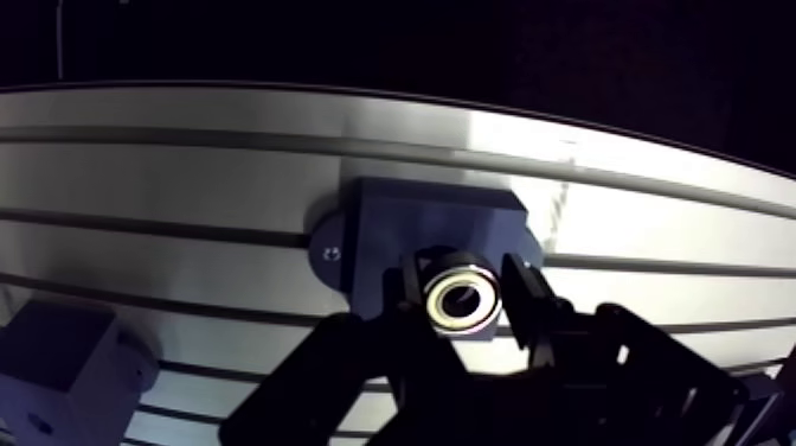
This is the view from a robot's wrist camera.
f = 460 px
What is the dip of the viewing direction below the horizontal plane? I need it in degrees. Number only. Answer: 64
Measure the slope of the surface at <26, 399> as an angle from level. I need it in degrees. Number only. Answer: 1
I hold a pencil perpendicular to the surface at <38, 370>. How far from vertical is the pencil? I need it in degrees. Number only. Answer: 89
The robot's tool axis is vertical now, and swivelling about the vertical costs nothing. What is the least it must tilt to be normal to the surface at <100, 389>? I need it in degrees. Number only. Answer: 90
